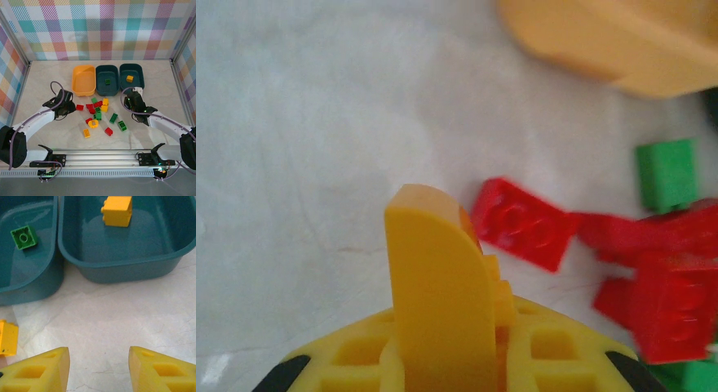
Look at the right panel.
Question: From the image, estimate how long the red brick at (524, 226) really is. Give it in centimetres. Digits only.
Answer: 5.1

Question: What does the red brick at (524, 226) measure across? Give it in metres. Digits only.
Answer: 0.030

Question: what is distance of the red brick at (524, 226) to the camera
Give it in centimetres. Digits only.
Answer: 15.6

